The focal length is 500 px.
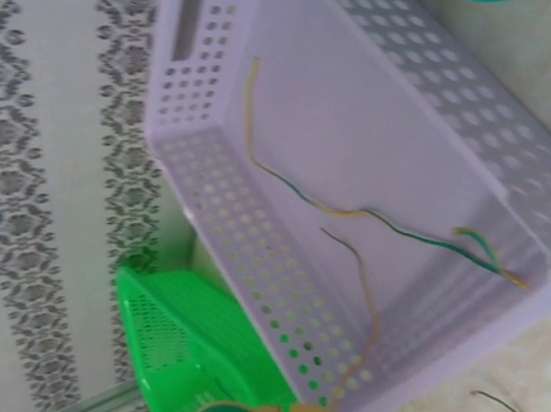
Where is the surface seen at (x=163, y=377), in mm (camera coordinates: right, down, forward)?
(-173, 265, 749)

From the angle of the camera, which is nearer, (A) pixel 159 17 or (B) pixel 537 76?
(B) pixel 537 76

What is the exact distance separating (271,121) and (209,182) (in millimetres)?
84

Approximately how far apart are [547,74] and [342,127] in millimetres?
156

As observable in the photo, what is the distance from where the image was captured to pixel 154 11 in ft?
1.59

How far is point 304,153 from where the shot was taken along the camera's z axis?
42.7 centimetres

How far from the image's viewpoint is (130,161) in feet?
1.91

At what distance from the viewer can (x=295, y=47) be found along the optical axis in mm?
402

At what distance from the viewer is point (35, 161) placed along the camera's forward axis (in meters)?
0.51

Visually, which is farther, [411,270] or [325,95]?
[325,95]

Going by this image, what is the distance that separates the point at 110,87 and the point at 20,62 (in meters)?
0.09

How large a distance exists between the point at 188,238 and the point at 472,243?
1.606 ft

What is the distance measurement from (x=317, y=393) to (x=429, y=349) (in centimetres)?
9.3

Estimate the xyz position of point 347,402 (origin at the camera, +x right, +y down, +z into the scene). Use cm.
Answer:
(5.6, 15.4, 37.6)

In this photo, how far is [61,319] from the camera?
685mm

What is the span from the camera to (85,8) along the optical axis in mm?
447

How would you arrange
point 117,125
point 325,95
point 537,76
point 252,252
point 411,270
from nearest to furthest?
point 537,76 → point 411,270 → point 325,95 → point 252,252 → point 117,125

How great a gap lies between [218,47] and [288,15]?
3.04 inches

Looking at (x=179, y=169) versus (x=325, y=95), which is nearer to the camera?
(x=325, y=95)

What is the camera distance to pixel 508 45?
0.870 ft

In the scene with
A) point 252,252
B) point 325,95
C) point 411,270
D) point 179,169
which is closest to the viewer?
point 411,270

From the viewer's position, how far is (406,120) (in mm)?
329

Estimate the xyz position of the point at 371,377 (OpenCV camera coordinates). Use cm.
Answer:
(7.9, 14.2, 40.0)
